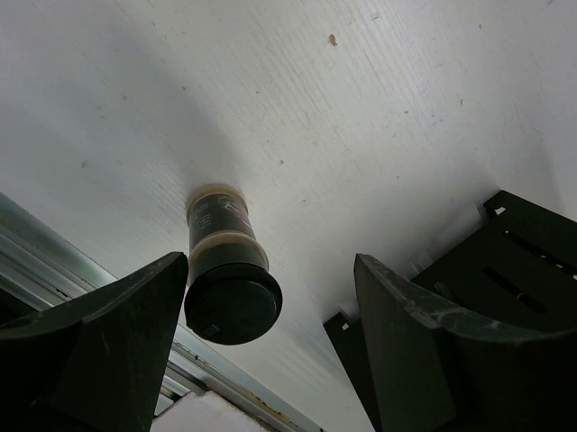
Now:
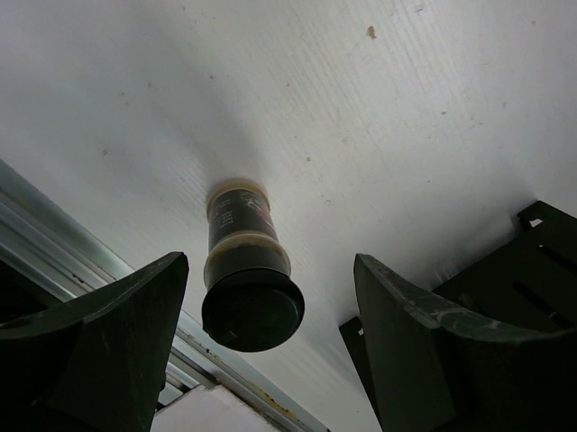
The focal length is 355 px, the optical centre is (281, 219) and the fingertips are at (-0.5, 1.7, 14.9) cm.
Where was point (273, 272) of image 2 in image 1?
[251, 265]
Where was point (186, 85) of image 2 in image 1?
[159, 97]
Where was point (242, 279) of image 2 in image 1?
[221, 273]
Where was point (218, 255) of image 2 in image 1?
[199, 253]
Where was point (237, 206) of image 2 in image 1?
[215, 209]
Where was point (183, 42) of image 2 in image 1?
[155, 56]
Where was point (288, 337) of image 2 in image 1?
[269, 328]
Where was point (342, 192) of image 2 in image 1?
[316, 192]
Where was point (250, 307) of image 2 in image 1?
[230, 300]
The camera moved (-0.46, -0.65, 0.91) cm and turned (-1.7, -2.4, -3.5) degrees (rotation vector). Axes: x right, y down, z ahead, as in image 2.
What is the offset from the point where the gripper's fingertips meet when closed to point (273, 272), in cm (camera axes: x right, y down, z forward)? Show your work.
Match in image 1: (251, 265)
Lens distortion: small
Corrected for the turn = (251, 265) rotated by (1.7, 2.4, 3.5) degrees = (264, 253)
Shift in y = 253 − 272 = -19 px
Pixels from centre = 253 − 219 = 34 px
Depth = (focal length × move down − pixels from centre × move ahead) ÷ shift = (355 × (-0.65) − 34 × 0.91) ÷ (-19) = (-230.75 − 30.94) ÷ (-19) = -261.69 ÷ (-19) = 13.8 cm
Right of the camera = (x − centre x) × depth ÷ focal length = (273 − 281) × 13.8 ÷ 355 = -0.3 cm
Down from the camera = (y − centre y) × depth ÷ focal length = (272 − 219) × 13.8 ÷ 355 = 2.1 cm
Offset = (right, down, depth) − fingertips = (-0.3, 2.1, 13.8) − (-0.5, 1.7, 14.9) = (0.2, 0.4, -1.1) cm
Between the fingers? yes
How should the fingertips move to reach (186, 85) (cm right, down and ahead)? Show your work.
Match in image 1: (159, 97)
Lens distortion: small
Corrected for the turn = (159, 97) rotated by (1.7, 2.4, 3.5) degrees = (182, 80)
Shift in y = 80 − 85 = -5 px, too small to triangulate
Depth ≈ 19.2 cm
Right of the camera = (x − centre x) × depth ÷ focal length = (186 − 281) × 19.2 ÷ 355 = -5.1 cm
Down from the camera = (y − centre y) × depth ÷ focal length = (85 − 219) × 19.2 ÷ 355 = -7.2 cm
Offset = (right, down, depth) − fingertips = (-5.1, -7.2, 19.2) − (-0.5, 1.7, 14.9) = (-4.6, -8.9, 4.3) cm
Between the fingers? no
